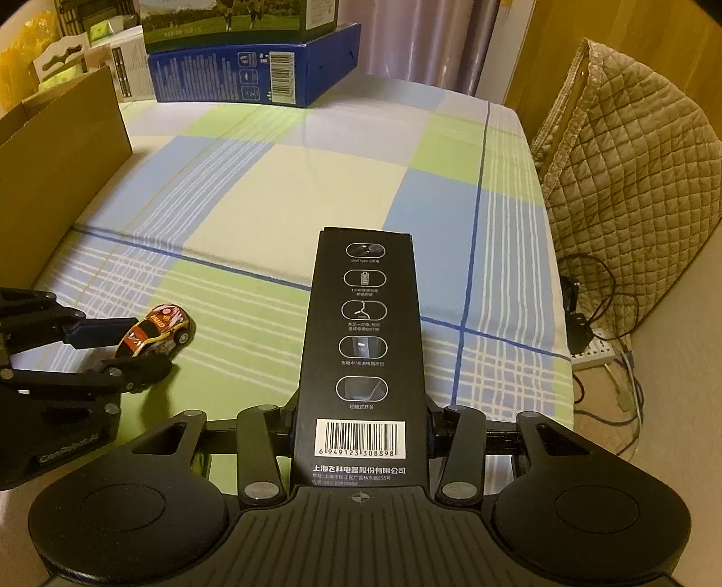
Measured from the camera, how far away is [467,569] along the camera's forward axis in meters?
0.038

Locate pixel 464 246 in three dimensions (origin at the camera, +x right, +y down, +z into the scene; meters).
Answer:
(0.084, -0.053, 0.262)

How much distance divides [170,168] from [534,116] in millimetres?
551

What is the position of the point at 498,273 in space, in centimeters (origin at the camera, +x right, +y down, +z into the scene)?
(10.9, -3.1, 25.0)

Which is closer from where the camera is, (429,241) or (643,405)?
(429,241)

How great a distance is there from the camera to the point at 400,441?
8.9cm

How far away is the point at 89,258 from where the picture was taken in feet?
0.758

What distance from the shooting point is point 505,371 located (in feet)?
0.677

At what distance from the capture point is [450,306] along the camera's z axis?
0.756ft

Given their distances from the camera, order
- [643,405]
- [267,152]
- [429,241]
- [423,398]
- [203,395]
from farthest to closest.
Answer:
[643,405], [267,152], [429,241], [203,395], [423,398]

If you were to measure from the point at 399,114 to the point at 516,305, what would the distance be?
0.991 feet

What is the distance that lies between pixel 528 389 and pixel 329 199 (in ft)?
0.714

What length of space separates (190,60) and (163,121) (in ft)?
0.323

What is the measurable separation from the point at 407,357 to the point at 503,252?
0.202 metres

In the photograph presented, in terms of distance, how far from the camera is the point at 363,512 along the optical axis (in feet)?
0.173

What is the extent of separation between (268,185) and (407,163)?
5.58 inches

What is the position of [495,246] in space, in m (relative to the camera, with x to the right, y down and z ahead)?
(0.114, -0.056, 0.267)

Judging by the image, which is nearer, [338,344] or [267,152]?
[338,344]

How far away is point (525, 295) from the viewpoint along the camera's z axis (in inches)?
9.50

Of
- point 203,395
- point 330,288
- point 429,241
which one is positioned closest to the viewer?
point 330,288

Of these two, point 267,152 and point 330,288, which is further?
point 267,152

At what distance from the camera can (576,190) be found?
1.464ft

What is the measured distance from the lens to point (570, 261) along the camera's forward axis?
1.865ft
